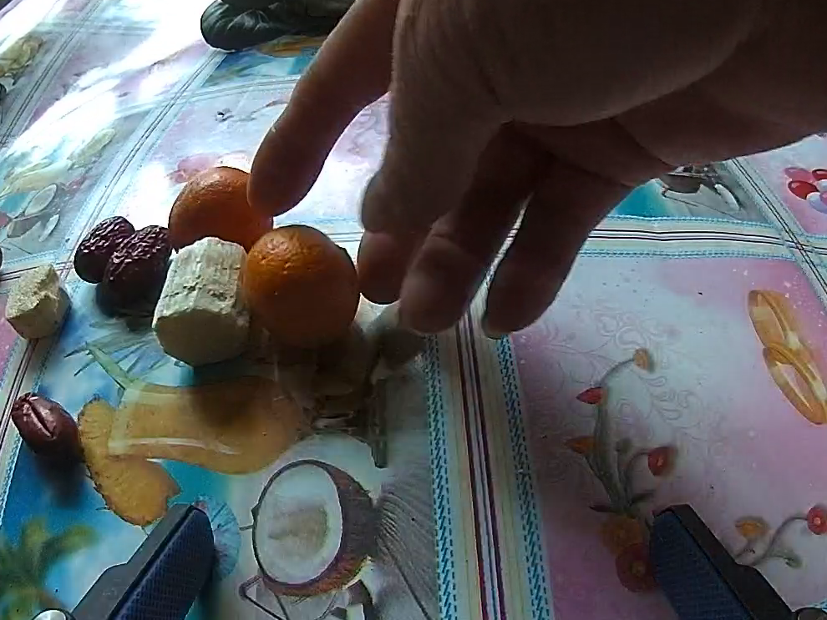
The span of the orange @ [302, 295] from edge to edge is 1 inch.
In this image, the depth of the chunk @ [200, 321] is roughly 5 inches.
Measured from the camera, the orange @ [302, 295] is 5 inches away.
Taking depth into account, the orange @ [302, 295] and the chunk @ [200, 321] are 1 inch apart.
